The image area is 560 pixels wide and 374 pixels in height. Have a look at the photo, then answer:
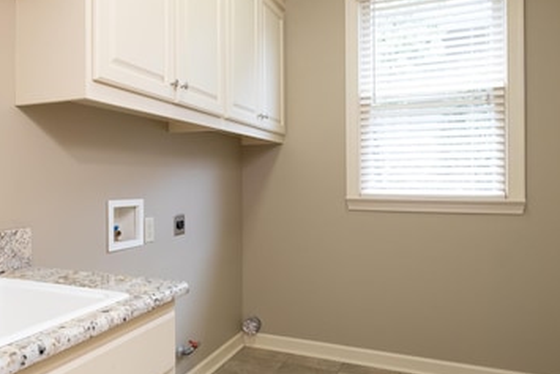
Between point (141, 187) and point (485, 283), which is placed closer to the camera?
point (141, 187)

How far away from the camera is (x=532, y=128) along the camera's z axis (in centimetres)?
247

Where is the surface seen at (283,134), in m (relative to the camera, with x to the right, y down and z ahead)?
(0.00, -0.33, 2.83)

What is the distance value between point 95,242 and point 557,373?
2.40 m

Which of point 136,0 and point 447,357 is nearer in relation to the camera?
point 136,0

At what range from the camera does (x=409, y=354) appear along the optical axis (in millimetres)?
2661

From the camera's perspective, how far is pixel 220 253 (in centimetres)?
263

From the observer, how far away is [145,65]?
1.41 meters

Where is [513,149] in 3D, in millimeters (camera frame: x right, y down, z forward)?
(1194, -198, 2473)

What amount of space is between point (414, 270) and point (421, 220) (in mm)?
296

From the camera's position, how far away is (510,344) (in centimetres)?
252

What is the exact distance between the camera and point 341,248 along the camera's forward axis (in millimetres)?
2765

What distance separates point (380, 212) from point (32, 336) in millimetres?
2228

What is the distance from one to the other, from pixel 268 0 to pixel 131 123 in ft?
4.12

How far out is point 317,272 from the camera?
281 centimetres

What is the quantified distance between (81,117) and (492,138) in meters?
2.11

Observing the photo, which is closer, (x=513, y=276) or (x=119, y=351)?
(x=119, y=351)

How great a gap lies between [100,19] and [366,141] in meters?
1.82

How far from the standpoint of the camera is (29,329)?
0.74 meters

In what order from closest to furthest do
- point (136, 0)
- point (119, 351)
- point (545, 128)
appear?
1. point (119, 351)
2. point (136, 0)
3. point (545, 128)

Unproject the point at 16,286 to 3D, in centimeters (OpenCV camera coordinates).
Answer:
(-70, 26, 107)

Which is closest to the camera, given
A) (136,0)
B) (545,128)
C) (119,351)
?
(119,351)

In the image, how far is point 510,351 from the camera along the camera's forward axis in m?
2.52
